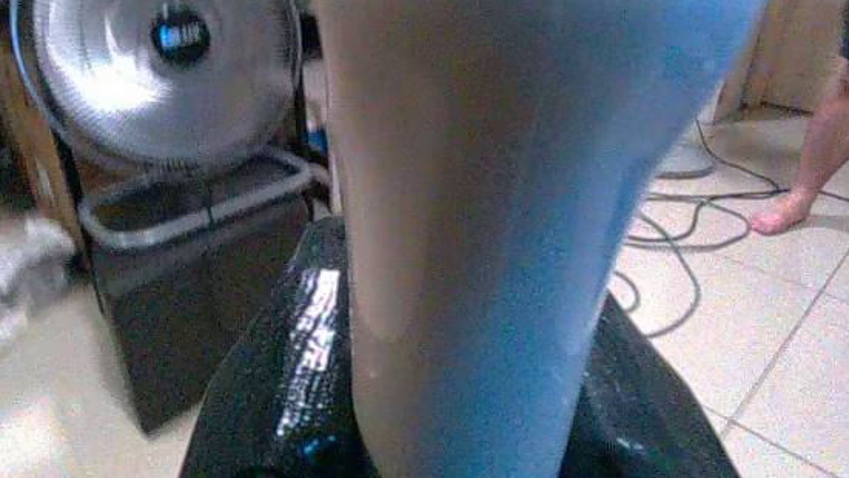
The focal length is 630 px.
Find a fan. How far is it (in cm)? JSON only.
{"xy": [156, 16], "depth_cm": 90.5}
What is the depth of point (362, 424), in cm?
5.9
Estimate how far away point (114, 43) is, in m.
0.88
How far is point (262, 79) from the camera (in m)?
1.01
